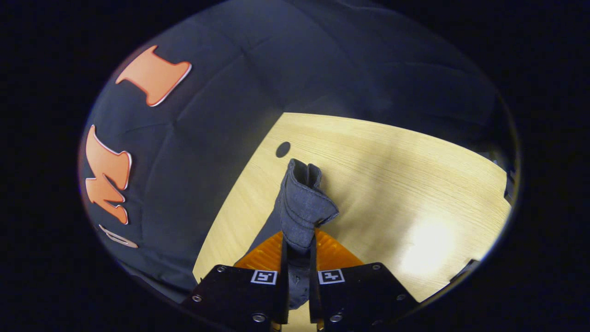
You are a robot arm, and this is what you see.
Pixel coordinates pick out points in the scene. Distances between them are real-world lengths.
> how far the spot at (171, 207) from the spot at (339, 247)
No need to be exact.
555 mm
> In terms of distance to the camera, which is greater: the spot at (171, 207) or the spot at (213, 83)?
the spot at (171, 207)
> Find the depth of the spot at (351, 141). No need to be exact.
291 mm
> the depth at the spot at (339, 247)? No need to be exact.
99 mm
